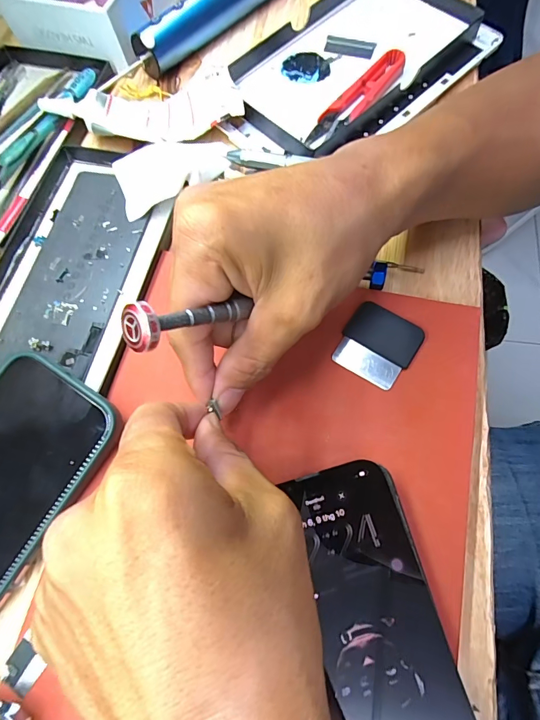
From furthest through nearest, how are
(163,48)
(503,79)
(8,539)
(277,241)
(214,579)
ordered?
(163,48)
(503,79)
(8,539)
(277,241)
(214,579)

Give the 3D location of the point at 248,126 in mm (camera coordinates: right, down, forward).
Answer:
(-15, -169, 283)

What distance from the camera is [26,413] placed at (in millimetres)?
201

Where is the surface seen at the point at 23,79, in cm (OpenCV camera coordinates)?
(-19.7, -22.4, 31.2)

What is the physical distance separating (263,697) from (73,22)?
1.302 feet

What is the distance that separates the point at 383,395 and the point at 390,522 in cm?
6.4

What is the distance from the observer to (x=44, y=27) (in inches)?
11.41

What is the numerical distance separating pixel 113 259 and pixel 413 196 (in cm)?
18.4

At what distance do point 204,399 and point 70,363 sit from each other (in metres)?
0.097

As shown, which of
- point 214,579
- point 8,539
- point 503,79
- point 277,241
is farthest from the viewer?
point 503,79

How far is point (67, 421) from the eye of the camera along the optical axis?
198 mm

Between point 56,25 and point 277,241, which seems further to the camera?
point 56,25

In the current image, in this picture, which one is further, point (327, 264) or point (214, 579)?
point (327, 264)

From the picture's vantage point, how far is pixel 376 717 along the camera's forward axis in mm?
154

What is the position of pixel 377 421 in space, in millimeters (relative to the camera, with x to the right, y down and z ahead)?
(57, 32, 207)

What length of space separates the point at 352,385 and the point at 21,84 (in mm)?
351

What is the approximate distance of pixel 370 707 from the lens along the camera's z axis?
15.5 cm

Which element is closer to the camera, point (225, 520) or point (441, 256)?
point (225, 520)

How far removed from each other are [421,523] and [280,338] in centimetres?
11.4

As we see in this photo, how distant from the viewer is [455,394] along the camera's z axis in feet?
0.688

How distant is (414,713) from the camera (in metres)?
0.155

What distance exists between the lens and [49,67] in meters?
0.312

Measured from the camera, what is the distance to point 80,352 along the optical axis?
9.15 inches
